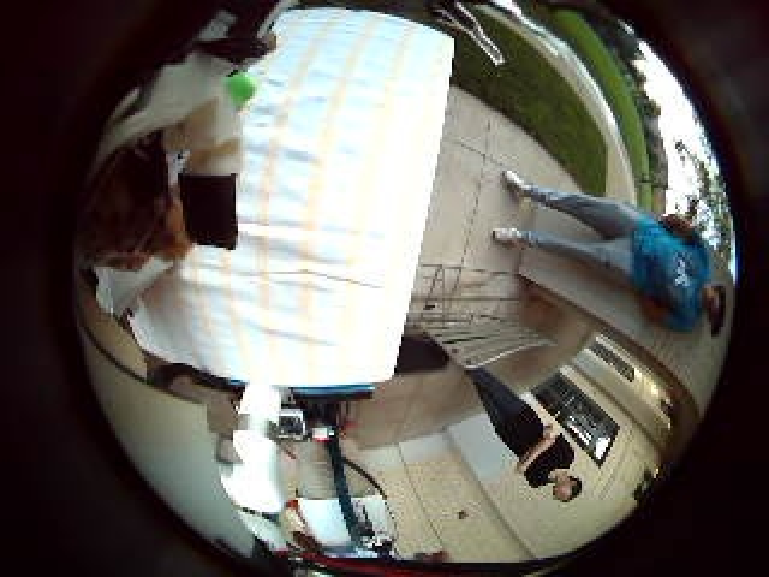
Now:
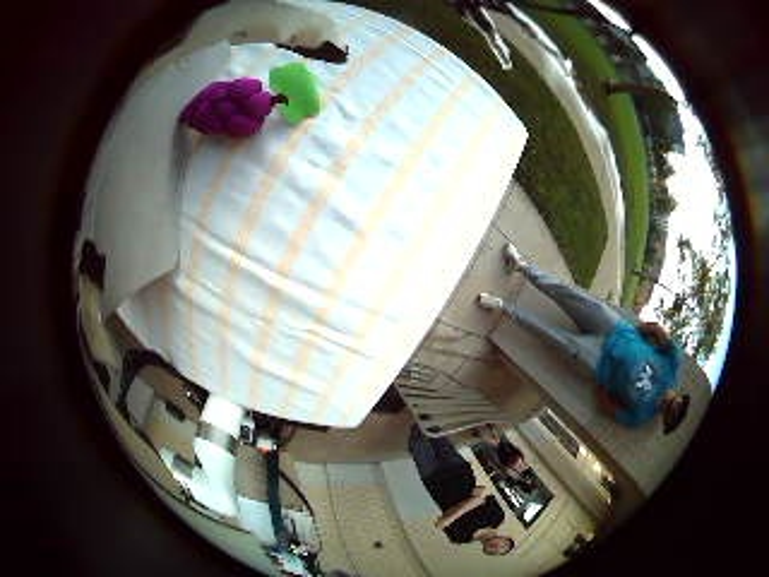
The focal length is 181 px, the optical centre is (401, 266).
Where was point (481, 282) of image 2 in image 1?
[491, 218]
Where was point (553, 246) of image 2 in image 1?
[554, 164]
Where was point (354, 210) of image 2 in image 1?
[304, 144]
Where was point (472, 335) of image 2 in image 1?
[499, 274]
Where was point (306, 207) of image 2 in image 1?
[264, 159]
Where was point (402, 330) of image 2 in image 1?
[393, 246]
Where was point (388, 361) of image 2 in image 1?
[390, 284]
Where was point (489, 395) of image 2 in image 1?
[533, 334]
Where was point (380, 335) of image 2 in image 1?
[372, 256]
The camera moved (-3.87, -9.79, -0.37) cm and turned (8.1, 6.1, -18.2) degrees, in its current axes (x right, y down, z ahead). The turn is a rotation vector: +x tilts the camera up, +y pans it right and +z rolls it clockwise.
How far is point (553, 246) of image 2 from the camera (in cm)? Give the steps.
In image 1: (554, 164)
Lens distortion: too large to triangulate
Depth by eye ≈ 150.1 cm
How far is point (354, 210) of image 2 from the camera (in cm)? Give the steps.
In image 1: (304, 144)
Lens distortion: too large to triangulate
Depth by eye ≈ 19.9 cm
